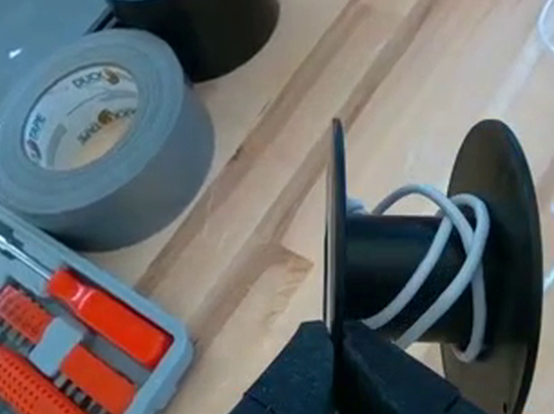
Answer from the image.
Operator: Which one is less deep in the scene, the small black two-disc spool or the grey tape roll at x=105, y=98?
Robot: The small black two-disc spool.
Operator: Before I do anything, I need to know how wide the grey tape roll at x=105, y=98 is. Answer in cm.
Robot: 12.7 cm.
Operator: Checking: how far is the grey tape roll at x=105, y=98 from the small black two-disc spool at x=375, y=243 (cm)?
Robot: 30.6 cm.
